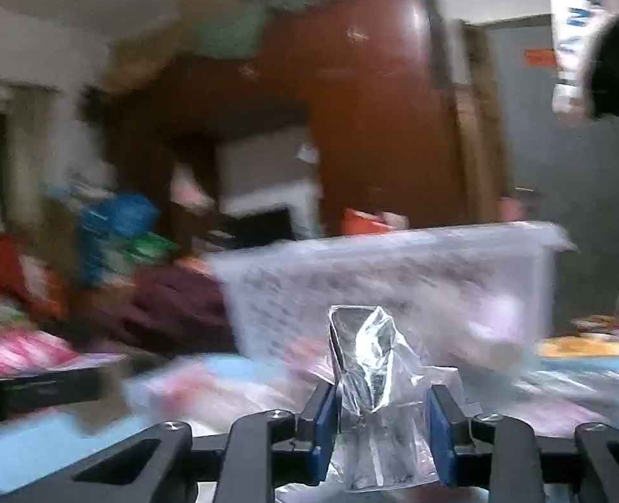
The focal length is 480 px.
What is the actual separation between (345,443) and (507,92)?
111.18 inches

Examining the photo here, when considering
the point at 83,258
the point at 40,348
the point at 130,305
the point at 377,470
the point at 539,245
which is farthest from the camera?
the point at 83,258

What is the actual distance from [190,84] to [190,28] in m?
0.46

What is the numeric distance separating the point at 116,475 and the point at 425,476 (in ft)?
0.26

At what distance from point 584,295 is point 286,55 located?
2305 millimetres

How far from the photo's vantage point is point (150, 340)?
45.28 inches

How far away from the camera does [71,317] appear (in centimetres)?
341.2

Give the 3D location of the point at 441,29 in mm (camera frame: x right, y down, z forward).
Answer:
(801, -1446, 2764)

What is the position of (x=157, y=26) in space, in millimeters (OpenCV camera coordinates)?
(-1294, -1839, 3489)

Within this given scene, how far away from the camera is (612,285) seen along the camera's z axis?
2256 mm

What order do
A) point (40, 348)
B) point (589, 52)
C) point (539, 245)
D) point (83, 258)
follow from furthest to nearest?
1. point (83, 258)
2. point (40, 348)
3. point (589, 52)
4. point (539, 245)

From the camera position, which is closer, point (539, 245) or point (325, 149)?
point (539, 245)

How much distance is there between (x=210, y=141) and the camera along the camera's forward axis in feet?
11.62

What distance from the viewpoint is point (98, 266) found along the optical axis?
3.32 m

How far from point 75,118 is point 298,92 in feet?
7.62

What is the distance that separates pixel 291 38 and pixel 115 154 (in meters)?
1.84

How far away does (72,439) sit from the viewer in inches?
13.45

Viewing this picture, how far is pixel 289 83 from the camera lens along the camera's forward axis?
2865 mm

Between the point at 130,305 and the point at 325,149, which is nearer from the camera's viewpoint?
the point at 130,305

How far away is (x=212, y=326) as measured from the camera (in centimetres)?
110.2

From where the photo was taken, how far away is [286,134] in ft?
11.11

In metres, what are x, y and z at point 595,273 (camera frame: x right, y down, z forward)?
(1.577, 0.107, 2.311)
